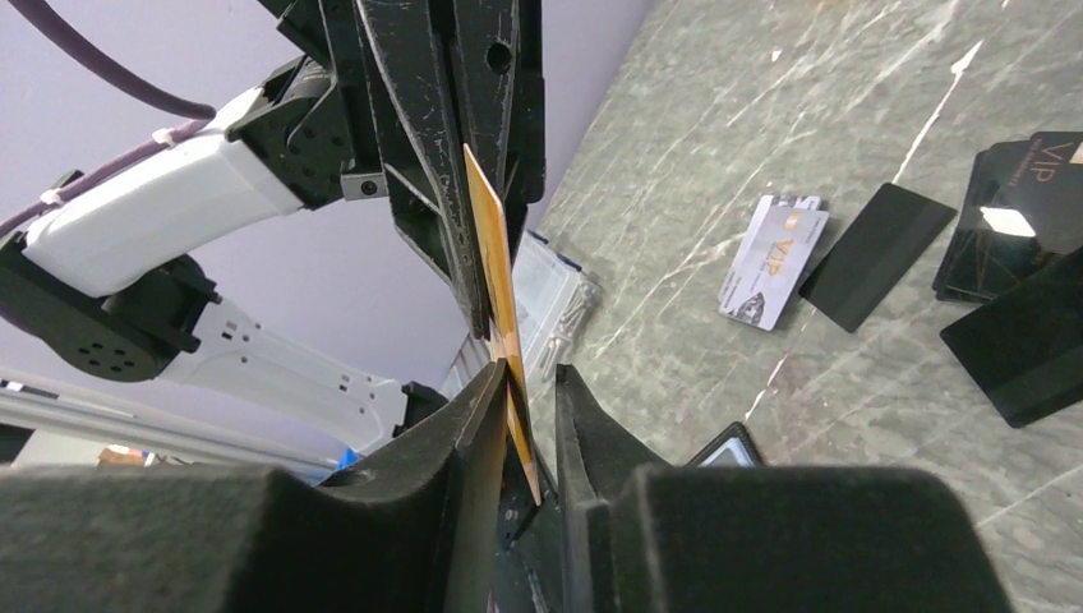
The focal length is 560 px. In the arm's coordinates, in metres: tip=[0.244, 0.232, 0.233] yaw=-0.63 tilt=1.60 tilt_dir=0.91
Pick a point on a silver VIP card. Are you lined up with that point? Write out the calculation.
Silver VIP card: pixel (769, 268)
Going straight down, the gripper lands at: (960, 541)
Offset right in the image ≈ -0.032 m
Offset up in the image ≈ 0.191 m
Image right, in the arm's axes = (cos(yaw), sin(yaw)) = (cos(-0.63), sin(-0.63)) = (0.808, -0.589)
Image up, in the arm's axes = (-sin(yaw), cos(yaw)) = (0.589, 0.808)
Move = offset right × image right + offset up × image up = -0.032 × (0.808, -0.589) + 0.191 × (0.589, 0.808) = (0.087, 0.173) m
New position = tip + move = (0.244, 0.232) + (0.087, 0.173) = (0.331, 0.405) m
Length of the move = √(0.087² + 0.173²) = 0.194 m
Lined up (within 0.02 m)? 0.194 ≥ 0.02, so no
